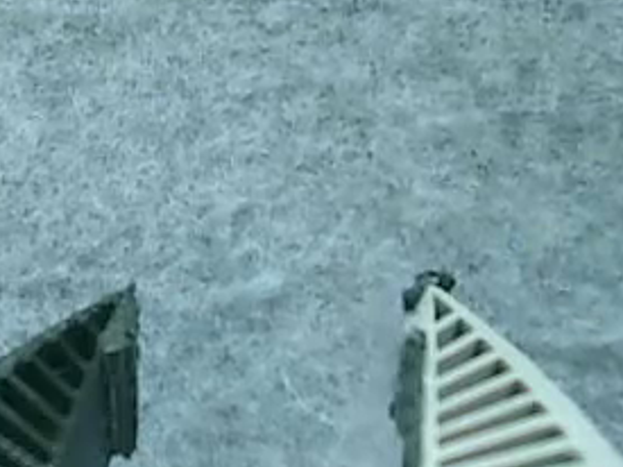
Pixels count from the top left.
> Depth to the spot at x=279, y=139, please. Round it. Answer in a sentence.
The range from the camera to the spot at x=279, y=139 is 0.18 m.
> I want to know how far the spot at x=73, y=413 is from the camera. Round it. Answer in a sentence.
From where the picture was taken, the spot at x=73, y=413 is about 0.10 m away.
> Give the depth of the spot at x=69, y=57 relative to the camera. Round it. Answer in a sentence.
Measured from the camera, the spot at x=69, y=57 is 0.19 m away.
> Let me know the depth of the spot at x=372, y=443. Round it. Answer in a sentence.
Seen from the camera, the spot at x=372, y=443 lies at a depth of 0.16 m.
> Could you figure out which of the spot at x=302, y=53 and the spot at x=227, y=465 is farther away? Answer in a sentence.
Of the spot at x=302, y=53 and the spot at x=227, y=465, the more distant from the viewpoint is the spot at x=302, y=53.
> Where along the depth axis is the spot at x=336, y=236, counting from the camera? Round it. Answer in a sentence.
The camera sees the spot at x=336, y=236 at a depth of 0.18 m.
